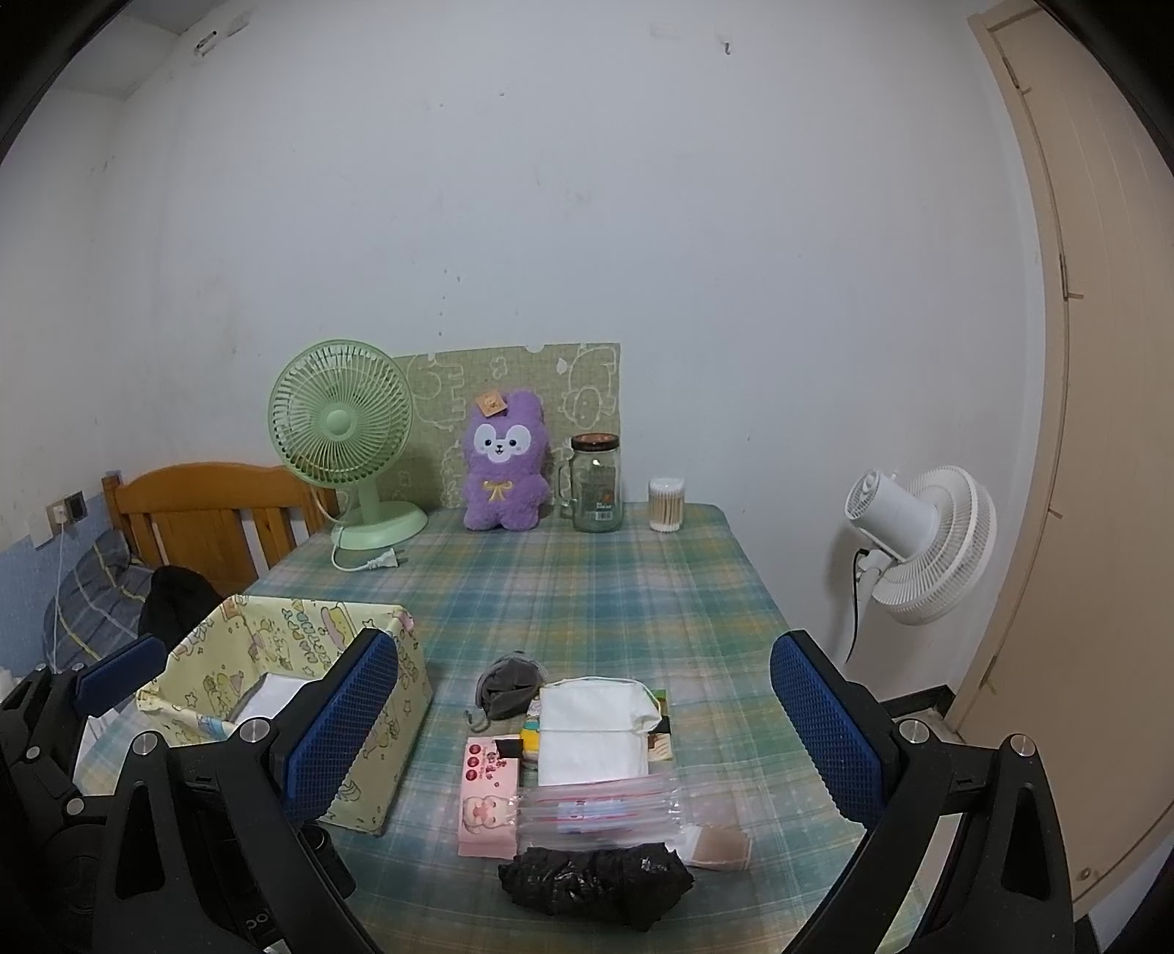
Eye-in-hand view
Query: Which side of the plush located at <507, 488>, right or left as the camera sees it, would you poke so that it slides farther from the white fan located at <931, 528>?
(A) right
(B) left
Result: (A)
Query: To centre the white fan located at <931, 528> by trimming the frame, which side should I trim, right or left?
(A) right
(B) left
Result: (B)
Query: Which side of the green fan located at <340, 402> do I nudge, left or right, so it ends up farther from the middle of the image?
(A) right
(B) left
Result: (A)
